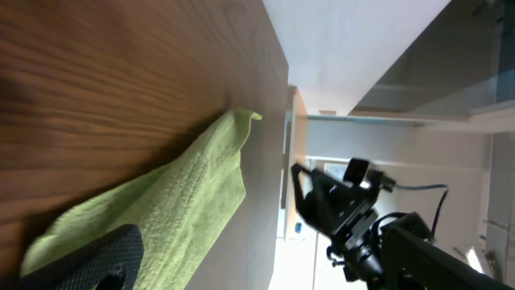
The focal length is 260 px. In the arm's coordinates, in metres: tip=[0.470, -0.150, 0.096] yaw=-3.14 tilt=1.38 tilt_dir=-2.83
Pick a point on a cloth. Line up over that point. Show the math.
Cloth: pixel (181, 200)
Where the gripper would land: (24, 210)
Error right in the picture ≈ 0.088 m
Error up in the picture ≈ -0.025 m, after correcting for the viewing angle (in raw pixels, the point is above the landing spot)
Picture right, in the arm's axes = (cos(yaw), sin(yaw)) = (cos(-3.14), sin(-3.14)) = (-1.000, -0.002)
Picture up, in the arm's axes = (-sin(yaw), cos(yaw)) = (0.002, -1.000)
Move = error right × picture right + error up × picture up = 0.088 × (-1.000, -0.002) + (-0.025) × (0.002, -1.000) = (-0.088, 0.025) m
Target = tip + move = (0.470, -0.150) + (-0.088, 0.025) = (0.382, -0.125) m
Distance to move = √((-0.088)² + 0.025²) = 0.091 m
Lined up before the move (within 0.02 m)? 0.091 ≥ 0.02, so no
